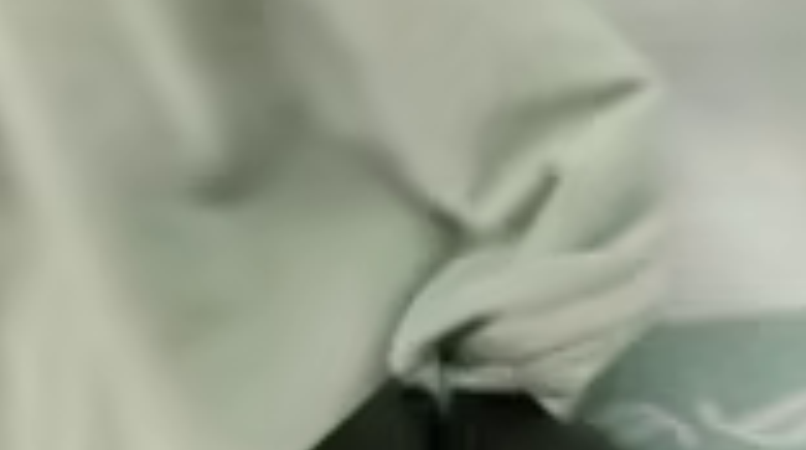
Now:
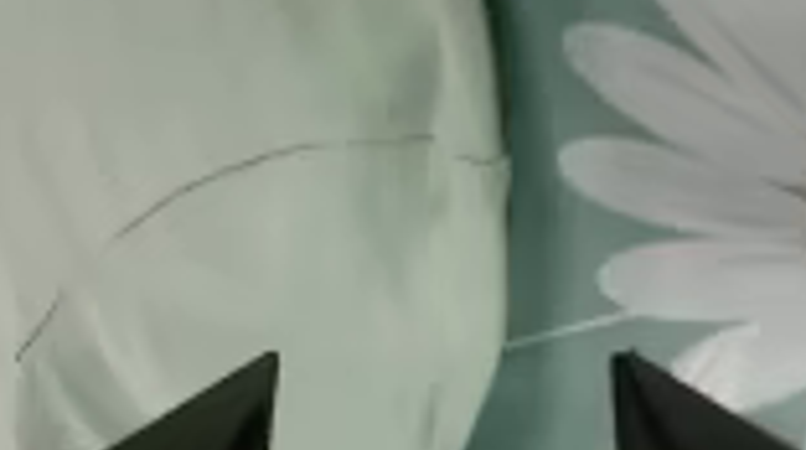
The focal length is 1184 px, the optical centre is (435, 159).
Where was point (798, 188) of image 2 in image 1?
out of view
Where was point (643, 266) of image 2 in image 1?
out of view
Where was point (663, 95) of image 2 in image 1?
out of view
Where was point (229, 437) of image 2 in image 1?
on the gripper
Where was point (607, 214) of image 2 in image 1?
out of view
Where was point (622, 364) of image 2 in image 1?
on the gripper
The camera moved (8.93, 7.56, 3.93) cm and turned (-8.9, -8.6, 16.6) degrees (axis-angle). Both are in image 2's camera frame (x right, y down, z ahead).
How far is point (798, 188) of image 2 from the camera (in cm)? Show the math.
In image 1: out of view, so can't triangulate
Depth ≈ 16.4 cm
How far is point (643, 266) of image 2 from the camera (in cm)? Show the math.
In image 1: out of view, so can't triangulate
Depth ≈ 18.7 cm
